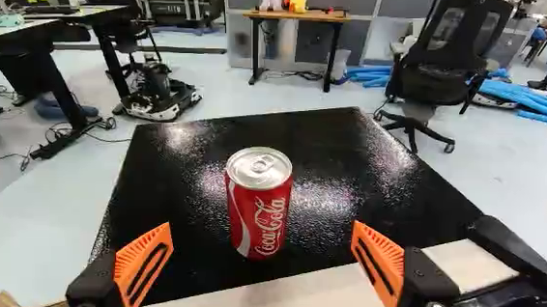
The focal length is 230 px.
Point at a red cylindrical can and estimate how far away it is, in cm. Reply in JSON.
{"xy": [257, 176], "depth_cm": 18.3}
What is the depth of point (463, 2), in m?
1.166
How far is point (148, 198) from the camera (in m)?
0.310
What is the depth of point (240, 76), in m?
2.920
